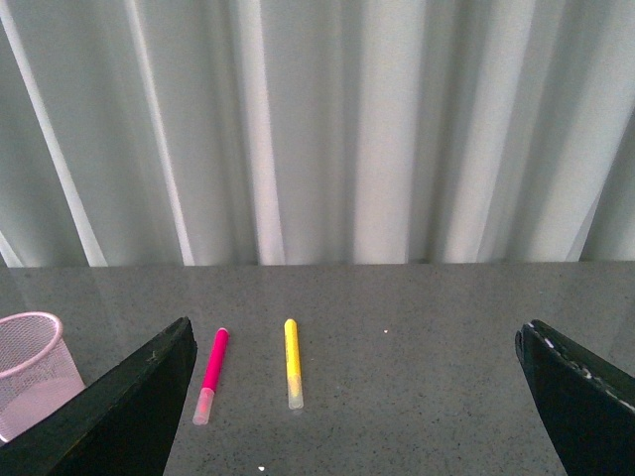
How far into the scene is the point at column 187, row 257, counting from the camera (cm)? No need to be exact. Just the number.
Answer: 68
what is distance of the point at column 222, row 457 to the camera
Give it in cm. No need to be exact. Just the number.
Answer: 37
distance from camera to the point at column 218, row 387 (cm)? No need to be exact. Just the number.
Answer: 44
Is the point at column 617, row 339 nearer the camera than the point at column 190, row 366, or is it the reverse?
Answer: point at column 190, row 366
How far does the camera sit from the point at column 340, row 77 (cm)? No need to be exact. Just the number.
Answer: 55
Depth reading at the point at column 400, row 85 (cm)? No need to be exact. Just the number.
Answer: 52
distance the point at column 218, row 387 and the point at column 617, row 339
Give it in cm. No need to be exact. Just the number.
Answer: 50
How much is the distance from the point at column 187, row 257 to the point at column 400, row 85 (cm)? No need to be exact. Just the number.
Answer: 43
